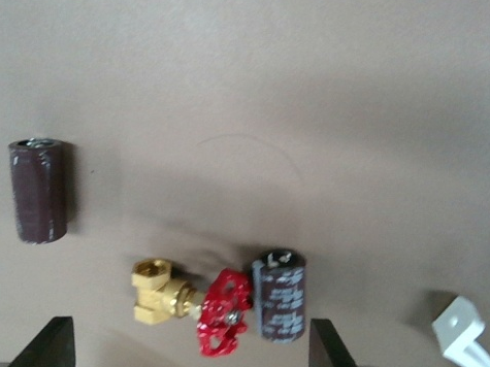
Operator: Please, the length of the red valve at (226, 302)? No need to be exact. Tell me briefly.
Robot: About 2 in, I think.
Operator: how far is the white curved clip at (457, 326) from the red valve at (226, 302) in real life
No need to be exact. Tell me briefly.
Robot: 5 in or so.
